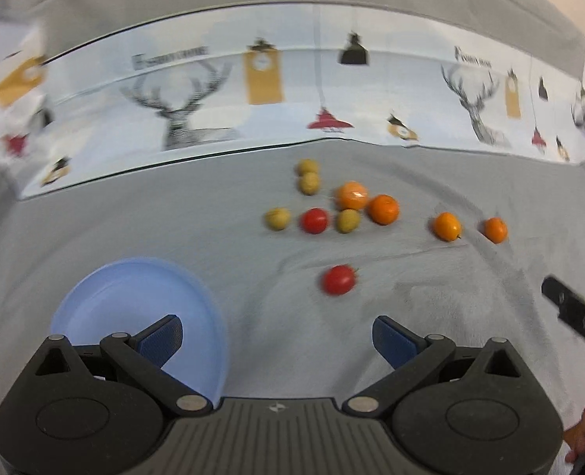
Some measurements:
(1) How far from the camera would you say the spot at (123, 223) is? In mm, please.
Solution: 322
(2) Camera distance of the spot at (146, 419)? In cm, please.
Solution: 4.7
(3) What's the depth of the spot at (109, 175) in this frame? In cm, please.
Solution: 36.7
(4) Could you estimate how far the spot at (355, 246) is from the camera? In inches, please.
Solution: 13.0
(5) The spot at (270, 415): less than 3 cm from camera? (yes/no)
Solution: no
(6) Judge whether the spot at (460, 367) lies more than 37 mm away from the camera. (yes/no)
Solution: yes
